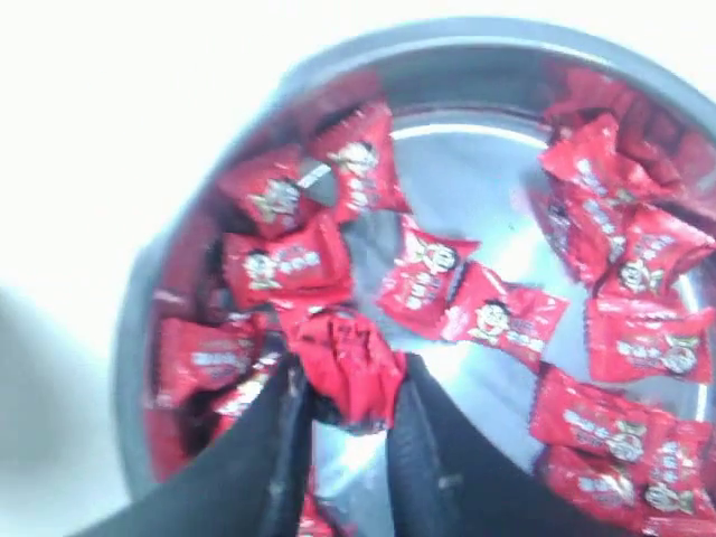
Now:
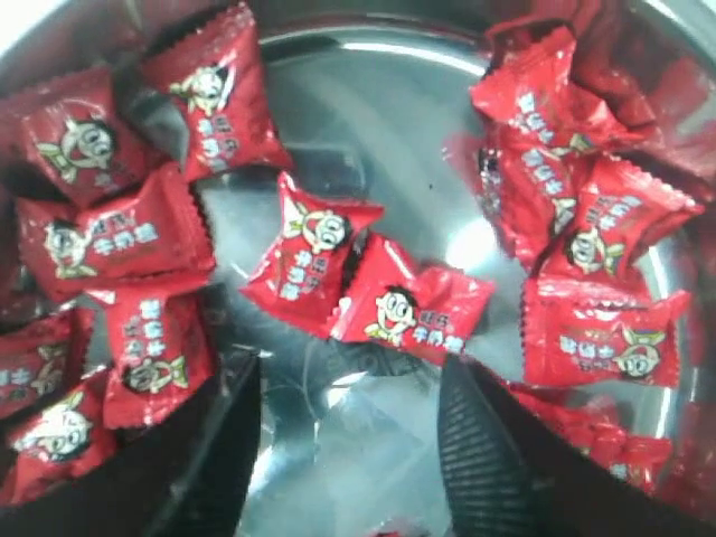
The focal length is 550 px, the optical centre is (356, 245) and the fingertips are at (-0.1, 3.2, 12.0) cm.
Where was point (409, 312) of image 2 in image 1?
[504, 319]
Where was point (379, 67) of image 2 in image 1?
[470, 142]
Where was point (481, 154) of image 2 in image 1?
[549, 205]
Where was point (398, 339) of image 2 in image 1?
[495, 339]
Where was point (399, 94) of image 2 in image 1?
[486, 161]
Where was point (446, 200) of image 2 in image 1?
[523, 238]
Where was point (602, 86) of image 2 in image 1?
[638, 154]
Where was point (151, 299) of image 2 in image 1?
[315, 306]
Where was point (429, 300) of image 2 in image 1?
[519, 311]
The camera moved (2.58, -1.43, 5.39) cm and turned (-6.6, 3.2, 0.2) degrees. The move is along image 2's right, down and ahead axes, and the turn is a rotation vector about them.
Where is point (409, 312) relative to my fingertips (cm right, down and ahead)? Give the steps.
Match in image 1: (504, 319)
Lens distortion: small
With the camera's turn undone = (504, 319) rotated by (6.6, -3.2, -0.2) degrees = (470, 254)
Disparity in x = 470 - 409 = 61 px
Pixels from centre = 470 - 356 = 114 px
Depth = (focal length * move right - pixels from centre * move ahead) / disparity = (550 * 2.58 - 114 * 5.39) / 61 = (1419 - 614.46) / 61 = 804.54 / 61 = 13.2 cm
Right of the camera = (x - centre x) * depth / focal length = (409 - 356) * 13.2 / 550 = 1.3 cm
Down from the camera = (y - centre y) * depth / focal length = (312 - 245) * 13.2 / 550 = 1.6 cm
Offset = (right, down, depth) - fingertips = (1.3, 1.6, 13.2) - (-0.1, 3.2, 12.0) = (1.4, -1.6, 1.2) cm
Between the fingers? no
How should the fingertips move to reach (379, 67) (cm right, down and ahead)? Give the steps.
Match in image 1: (470, 142)
Lens distortion: small
With the camera's turn undone = (470, 142) rotated by (6.6, -3.2, -0.2) degrees = (441, 76)
Disparity in x = 441 - 379 = 62 px
Pixels from centre = 441 - 356 = 85 px
Depth = (focal length * move right - pixels from centre * move ahead) / disparity = (550 * 2.58 - 85 * 5.39) / 62 = (1419 - 458.15) / 62 = 960.85 / 62 = 15.5 cm
Right of the camera = (x - centre x) * depth / focal length = (379 - 356) * 15.5 / 550 = 0.6 cm
Down from the camera = (y - centre y) * depth / focal length = (67 - 245) * 15.5 / 550 = -5.0 cm
Offset = (right, down, depth) - fingertips = (0.6, -5.0, 15.5) - (-0.1, 3.2, 12.0) = (0.7, -8.2, 3.5) cm
Between the fingers? no
